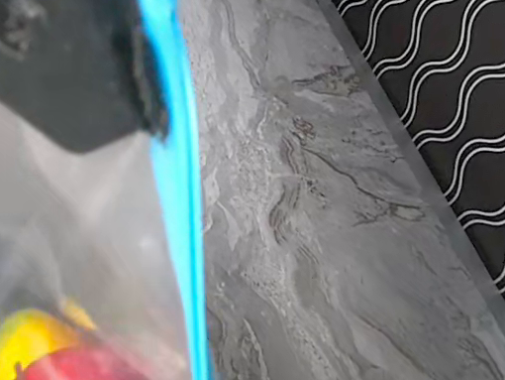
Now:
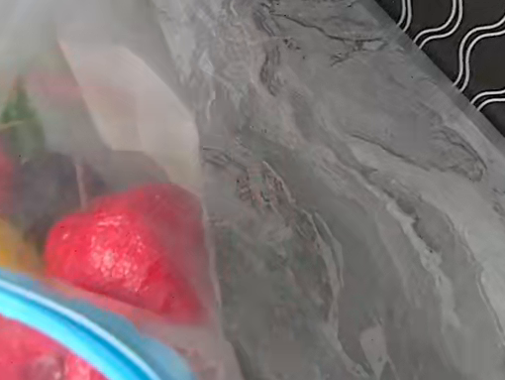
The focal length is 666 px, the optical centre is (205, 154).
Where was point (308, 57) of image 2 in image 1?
[330, 207]
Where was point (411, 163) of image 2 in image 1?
[420, 368]
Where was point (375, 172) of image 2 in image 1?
[375, 368]
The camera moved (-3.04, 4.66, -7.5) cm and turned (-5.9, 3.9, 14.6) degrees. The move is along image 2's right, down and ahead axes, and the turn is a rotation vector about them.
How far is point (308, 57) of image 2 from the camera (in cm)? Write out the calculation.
In image 1: (330, 207)
Lens distortion: small, but non-square pixels can throw off triangulation
Depth by eye ~ 60.5 cm
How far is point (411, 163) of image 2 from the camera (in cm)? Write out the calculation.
In image 1: (420, 368)
Lens distortion: small, but non-square pixels can throw off triangulation
Depth by eye ~ 55.9 cm
